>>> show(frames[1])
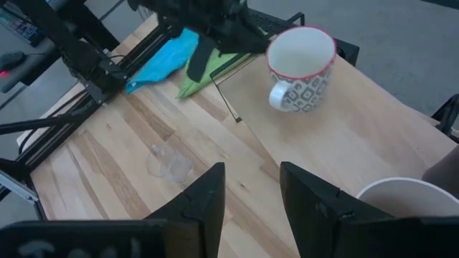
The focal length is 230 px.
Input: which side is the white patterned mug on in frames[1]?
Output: right
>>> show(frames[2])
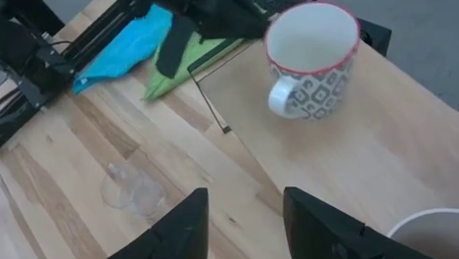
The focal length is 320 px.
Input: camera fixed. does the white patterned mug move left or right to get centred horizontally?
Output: left
